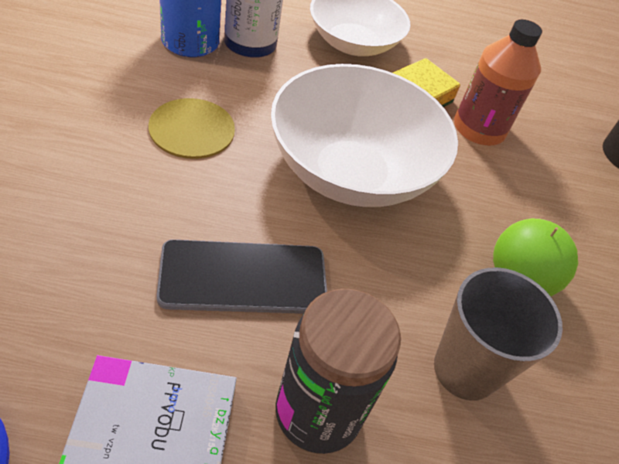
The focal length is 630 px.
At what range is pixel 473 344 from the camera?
17.61 inches

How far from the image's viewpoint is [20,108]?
645 mm

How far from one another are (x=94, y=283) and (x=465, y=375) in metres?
0.313

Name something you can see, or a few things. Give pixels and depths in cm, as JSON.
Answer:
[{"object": "jar", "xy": [336, 369], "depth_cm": 37.2}, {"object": "bowl", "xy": [360, 25], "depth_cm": 83.2}, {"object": "phone", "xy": [239, 276], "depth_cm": 54.7}, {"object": "coaster", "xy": [191, 128], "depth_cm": 66.0}]

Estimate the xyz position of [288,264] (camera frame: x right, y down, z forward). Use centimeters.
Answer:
(-1.8, 3.0, 56.3)

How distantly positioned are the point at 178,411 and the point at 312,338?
13.5 centimetres

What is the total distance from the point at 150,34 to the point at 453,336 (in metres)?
0.522

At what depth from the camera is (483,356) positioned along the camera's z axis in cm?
44.8

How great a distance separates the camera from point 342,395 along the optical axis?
385 mm

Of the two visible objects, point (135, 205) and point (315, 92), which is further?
point (315, 92)

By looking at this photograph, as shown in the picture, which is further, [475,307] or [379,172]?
[379,172]

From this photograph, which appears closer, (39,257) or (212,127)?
(39,257)

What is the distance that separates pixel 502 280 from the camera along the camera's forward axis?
0.491m

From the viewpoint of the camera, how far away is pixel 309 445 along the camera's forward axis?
454mm

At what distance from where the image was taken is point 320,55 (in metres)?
0.784

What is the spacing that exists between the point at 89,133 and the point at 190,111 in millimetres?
107

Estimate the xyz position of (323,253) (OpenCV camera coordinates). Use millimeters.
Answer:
(13, 20, 579)

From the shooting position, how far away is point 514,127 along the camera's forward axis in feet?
2.471
